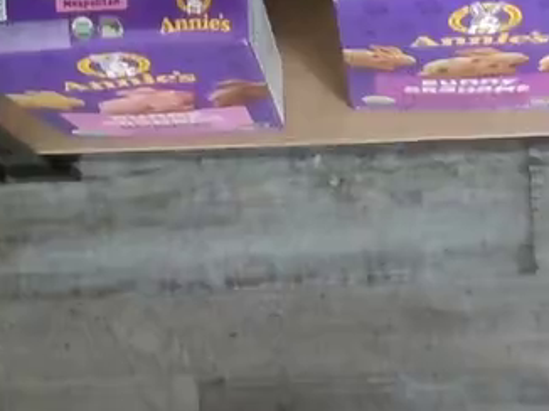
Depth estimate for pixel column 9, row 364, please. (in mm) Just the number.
728
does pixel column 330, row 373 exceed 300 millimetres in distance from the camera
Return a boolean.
True
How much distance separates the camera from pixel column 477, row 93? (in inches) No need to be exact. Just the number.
24
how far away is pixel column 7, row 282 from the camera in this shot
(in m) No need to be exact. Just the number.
0.74
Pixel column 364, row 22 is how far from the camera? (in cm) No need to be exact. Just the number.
49
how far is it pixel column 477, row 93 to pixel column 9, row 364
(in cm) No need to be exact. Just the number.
38
